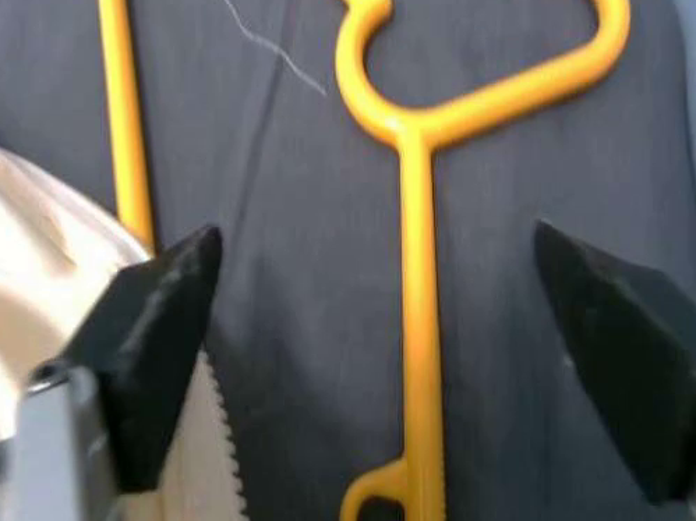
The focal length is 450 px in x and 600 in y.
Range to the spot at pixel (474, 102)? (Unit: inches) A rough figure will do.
Its depth is about 7 in.
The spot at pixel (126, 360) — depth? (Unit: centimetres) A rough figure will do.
It's 8 cm away.
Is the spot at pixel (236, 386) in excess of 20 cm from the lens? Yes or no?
no
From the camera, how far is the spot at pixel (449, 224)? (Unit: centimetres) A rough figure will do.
It's roughly 16 cm from the lens.
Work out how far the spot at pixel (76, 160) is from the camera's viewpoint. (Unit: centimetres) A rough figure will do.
I'd say 16 cm.
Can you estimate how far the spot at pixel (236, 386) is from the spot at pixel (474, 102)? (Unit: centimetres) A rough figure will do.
I get 11 cm.
